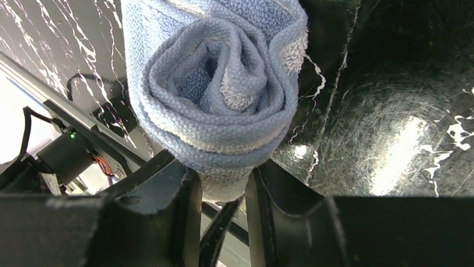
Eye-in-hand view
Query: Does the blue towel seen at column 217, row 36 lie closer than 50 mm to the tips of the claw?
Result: no
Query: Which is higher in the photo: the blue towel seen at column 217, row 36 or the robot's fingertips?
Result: the blue towel seen at column 217, row 36
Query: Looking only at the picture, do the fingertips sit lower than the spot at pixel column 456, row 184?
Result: no
